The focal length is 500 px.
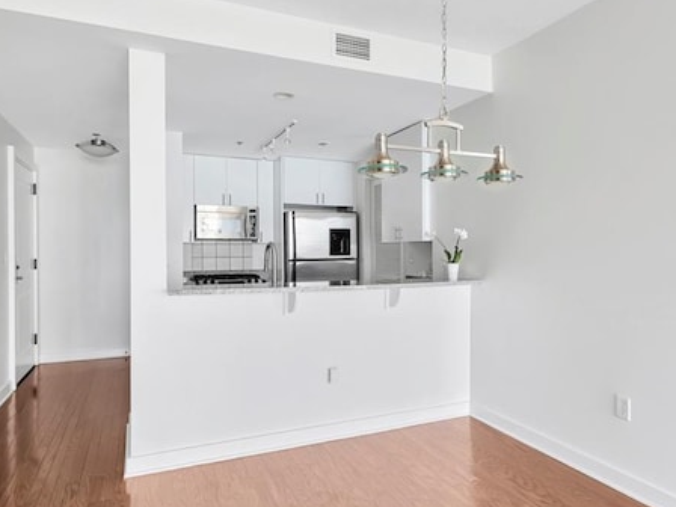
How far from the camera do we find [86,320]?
217 inches

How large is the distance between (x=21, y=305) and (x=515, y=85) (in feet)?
15.3

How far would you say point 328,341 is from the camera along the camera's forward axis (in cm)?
321

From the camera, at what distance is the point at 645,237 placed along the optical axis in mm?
2402

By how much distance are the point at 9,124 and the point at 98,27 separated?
243 cm

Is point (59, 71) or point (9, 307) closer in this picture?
point (59, 71)

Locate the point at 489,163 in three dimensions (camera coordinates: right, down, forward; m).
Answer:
(1.07, -0.63, 3.50)

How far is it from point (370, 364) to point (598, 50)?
7.50 ft

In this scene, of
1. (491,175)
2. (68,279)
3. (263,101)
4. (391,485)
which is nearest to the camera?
(491,175)

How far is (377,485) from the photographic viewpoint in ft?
8.45

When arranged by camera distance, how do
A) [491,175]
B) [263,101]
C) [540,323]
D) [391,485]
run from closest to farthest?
[491,175]
[391,485]
[540,323]
[263,101]

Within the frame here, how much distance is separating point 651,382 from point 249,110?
3.22 m

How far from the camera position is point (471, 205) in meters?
3.66

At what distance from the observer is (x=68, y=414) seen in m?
3.73

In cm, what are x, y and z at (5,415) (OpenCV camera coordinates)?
(-242, 118, 373)

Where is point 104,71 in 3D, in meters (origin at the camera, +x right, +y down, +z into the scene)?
(-1.41, -1.10, 3.09)

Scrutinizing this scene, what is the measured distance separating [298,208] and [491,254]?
2807mm

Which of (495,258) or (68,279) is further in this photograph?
(68,279)

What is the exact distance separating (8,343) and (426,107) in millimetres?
3950

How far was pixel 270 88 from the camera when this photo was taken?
336 cm

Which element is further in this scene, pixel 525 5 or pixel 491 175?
pixel 525 5

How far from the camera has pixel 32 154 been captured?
5.20 meters

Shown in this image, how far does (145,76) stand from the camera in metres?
2.75
